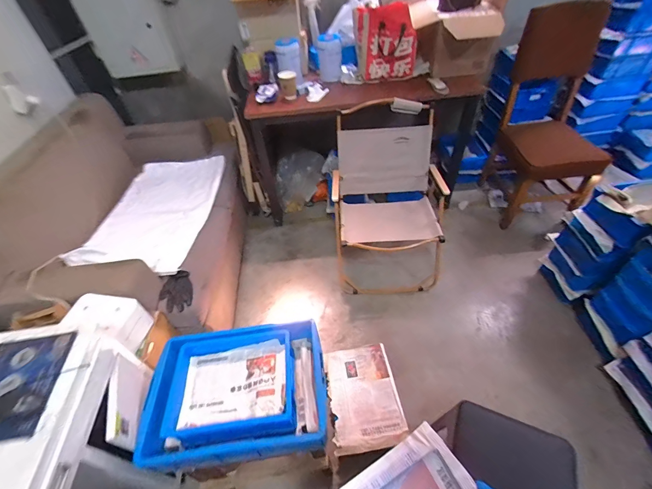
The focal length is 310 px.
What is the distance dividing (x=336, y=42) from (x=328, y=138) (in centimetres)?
46.0

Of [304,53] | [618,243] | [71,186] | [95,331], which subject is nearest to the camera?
[95,331]

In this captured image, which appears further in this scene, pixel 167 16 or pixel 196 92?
pixel 196 92

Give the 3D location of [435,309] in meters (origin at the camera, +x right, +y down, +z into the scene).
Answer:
(0.570, 0.340, 1.611)

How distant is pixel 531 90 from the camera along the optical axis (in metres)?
1.698

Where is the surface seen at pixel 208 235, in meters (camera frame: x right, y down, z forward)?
(-0.550, -0.042, 1.446)

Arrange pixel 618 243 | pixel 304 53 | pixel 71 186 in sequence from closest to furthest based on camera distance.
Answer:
pixel 618 243
pixel 71 186
pixel 304 53

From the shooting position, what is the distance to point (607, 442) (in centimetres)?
116.7

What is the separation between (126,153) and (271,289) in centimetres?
121.7

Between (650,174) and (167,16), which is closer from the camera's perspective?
(167,16)

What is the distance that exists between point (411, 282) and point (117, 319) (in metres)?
1.455

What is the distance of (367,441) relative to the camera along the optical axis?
109.0 cm

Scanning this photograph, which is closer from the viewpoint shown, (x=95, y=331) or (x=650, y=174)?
(x=95, y=331)

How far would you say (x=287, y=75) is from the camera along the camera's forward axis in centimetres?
143.3

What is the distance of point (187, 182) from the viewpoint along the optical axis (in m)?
1.774

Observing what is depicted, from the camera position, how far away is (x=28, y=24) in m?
1.439

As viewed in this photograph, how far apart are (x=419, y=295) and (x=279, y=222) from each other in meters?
1.041

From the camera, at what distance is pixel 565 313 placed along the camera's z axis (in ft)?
4.801

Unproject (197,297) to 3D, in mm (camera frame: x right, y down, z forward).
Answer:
(-505, 207, 1214)

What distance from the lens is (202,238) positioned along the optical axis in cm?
142.5

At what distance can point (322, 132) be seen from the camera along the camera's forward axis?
179.6 centimetres

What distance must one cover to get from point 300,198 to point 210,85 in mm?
897

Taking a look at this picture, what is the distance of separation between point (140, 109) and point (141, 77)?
0.220 meters
